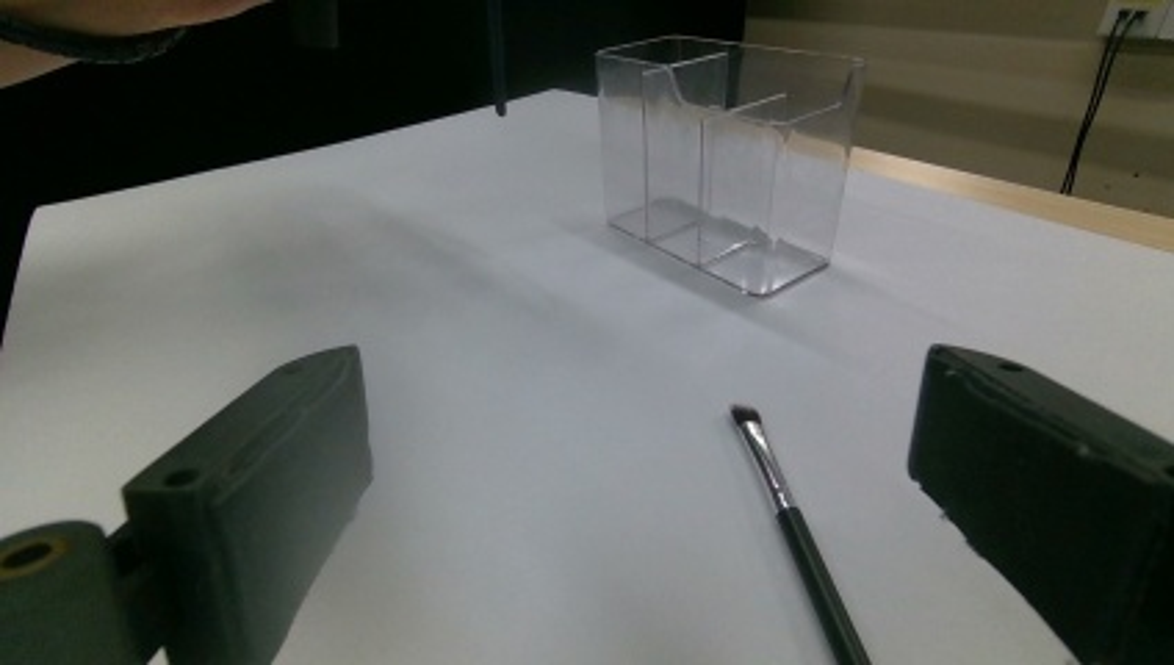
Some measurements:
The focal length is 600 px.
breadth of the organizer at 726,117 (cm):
13.1
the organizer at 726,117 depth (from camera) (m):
0.259
